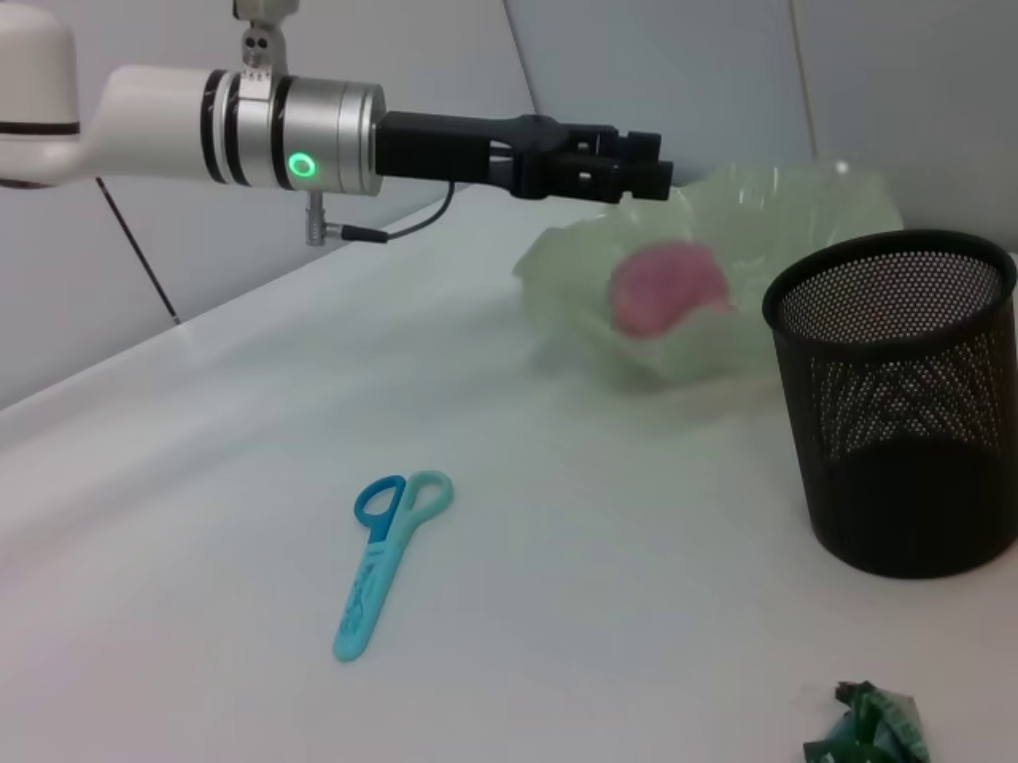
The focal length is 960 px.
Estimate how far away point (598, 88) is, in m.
0.843
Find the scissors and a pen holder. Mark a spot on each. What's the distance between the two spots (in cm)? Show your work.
Scissors: pixel (390, 528), depth ~ 47.3 cm
Pen holder: pixel (893, 325), depth ~ 38.0 cm
Difference across the image ~ 23.0 cm
Depth difference = 47.3 - 38.0 = 9.3 cm
Distance = sqrt(difference across the image**2 + depth difference**2) = sqrt(23.0**2 + 9.3**2) = 24.8 cm
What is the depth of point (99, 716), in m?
0.430
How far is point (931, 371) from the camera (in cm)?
31.0
